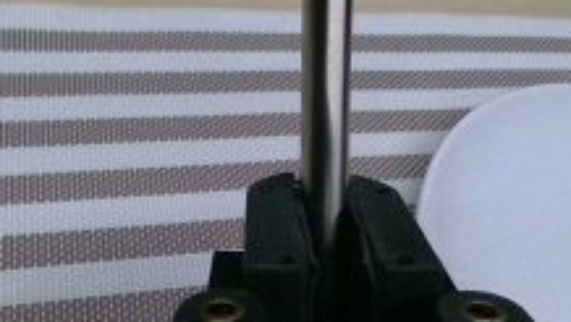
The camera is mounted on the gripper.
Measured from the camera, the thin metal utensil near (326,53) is 87 mm away.
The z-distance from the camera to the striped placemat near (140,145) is 198 mm.
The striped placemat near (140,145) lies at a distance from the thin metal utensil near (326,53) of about 126 mm.
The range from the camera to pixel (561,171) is 225 mm.
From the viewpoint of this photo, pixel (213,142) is 206 mm away.
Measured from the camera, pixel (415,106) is 241 mm away.
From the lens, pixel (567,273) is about 199 mm away.
